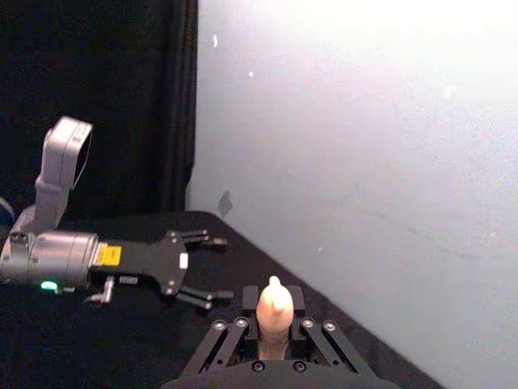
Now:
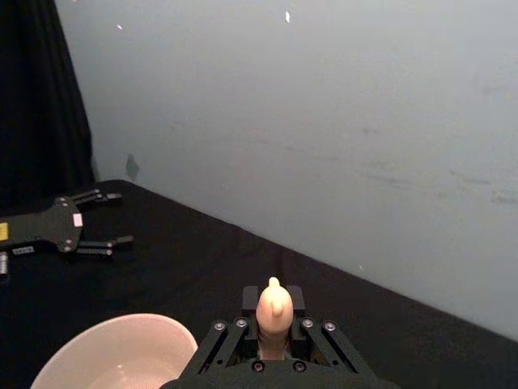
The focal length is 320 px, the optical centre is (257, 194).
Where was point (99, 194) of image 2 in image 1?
[207, 236]
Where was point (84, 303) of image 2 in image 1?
[161, 343]
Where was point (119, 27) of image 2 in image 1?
[250, 74]
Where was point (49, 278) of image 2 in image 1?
[133, 303]
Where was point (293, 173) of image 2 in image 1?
[410, 259]
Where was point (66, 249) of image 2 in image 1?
[168, 291]
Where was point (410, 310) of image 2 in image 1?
out of view
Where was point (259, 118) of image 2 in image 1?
[382, 190]
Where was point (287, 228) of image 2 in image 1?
[387, 318]
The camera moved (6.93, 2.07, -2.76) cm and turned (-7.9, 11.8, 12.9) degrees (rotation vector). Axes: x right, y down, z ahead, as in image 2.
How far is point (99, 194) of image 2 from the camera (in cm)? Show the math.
In image 1: (207, 236)
Lens distortion: small
Without the rotation = (207, 236) rotated by (7.9, -11.8, -12.9) degrees = (144, 211)
Disparity in x = 144 - 99 = 45 px
Pixels from centre = 144 - 257 = -113 px
Depth = (focal length · move right - pixels from centre · move ahead) / disparity = (320 · 6.93 - (-113) · (-2.76)) / 45 = (2217.6 - 311.88) / 45 = 1905.72 / 45 = 42.3 cm
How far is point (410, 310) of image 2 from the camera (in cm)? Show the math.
In image 1: out of view, so can't triangulate
Depth ≈ 40.9 cm
